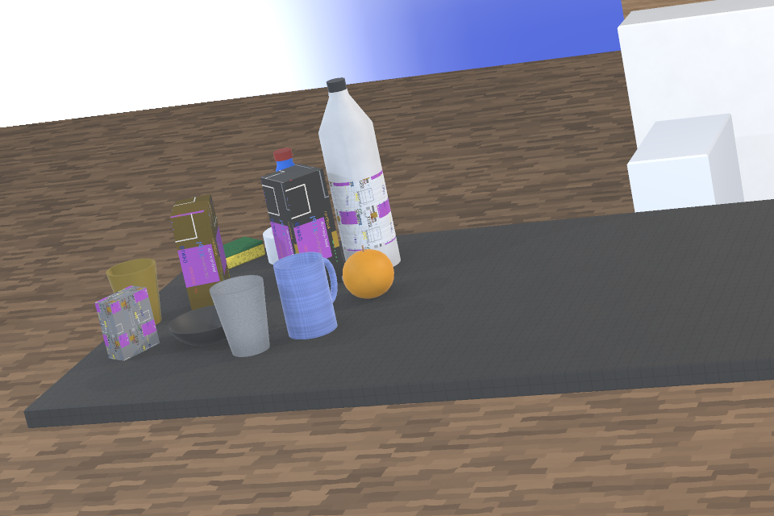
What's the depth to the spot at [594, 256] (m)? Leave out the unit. 3.14
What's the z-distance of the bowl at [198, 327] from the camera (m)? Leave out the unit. 3.15
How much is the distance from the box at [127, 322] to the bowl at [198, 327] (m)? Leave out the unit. 0.12
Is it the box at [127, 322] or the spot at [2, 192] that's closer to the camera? box at [127, 322]
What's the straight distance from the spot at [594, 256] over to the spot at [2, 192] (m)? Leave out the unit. 4.65
